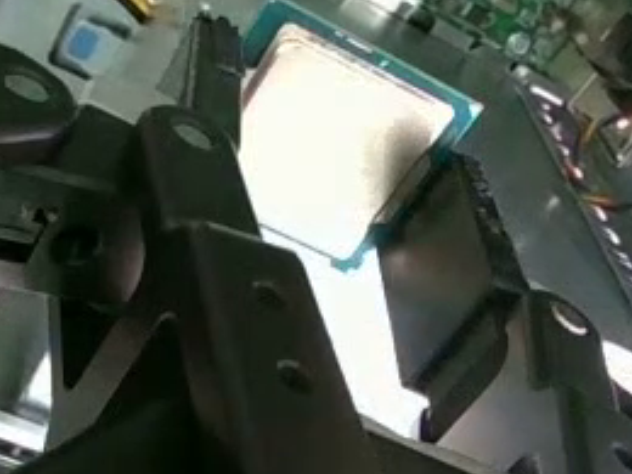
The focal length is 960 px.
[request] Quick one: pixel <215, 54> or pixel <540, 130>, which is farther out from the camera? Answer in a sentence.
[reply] From the camera's viewpoint, the farther of pixel <540, 130> and pixel <215, 54> is pixel <540, 130>.
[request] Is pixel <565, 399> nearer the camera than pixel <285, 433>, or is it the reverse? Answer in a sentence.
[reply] Between pixel <565, 399> and pixel <285, 433>, the one more in the foreground is pixel <285, 433>.
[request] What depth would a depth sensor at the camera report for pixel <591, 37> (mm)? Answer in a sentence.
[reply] The distance between the camera and pixel <591, 37> comes out to 320 mm.
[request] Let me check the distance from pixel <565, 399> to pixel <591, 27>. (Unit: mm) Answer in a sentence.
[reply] The direct distance between pixel <565, 399> and pixel <591, 27> works out to 249 mm.
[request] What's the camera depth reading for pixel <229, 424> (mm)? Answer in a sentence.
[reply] From the look of it, pixel <229, 424> is 74 mm from the camera.
